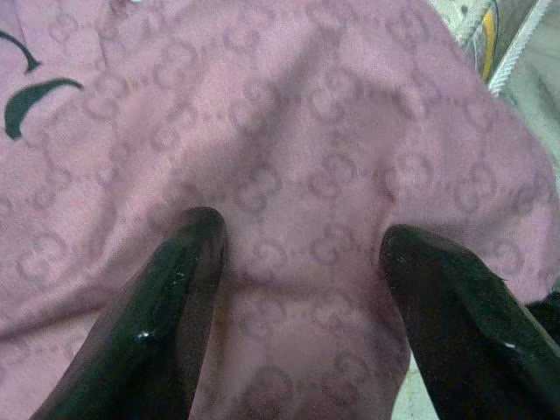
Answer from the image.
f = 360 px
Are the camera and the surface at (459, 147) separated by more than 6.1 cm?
yes

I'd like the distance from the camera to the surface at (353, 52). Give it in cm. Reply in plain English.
The surface at (353, 52) appears at a camera distance of 9.7 cm.

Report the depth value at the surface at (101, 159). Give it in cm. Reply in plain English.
The camera is separated from the surface at (101, 159) by 9.9 cm.

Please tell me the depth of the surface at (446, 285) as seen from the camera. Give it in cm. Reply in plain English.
Seen from the camera, the surface at (446, 285) lies at a depth of 6.9 cm.

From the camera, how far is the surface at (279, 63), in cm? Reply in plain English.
The surface at (279, 63) lies at roughly 9.3 cm from the camera.

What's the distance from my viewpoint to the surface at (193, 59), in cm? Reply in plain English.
Seen from the camera, the surface at (193, 59) lies at a depth of 9.6 cm.

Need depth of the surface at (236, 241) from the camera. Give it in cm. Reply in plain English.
The surface at (236, 241) appears at a camera distance of 10.4 cm.

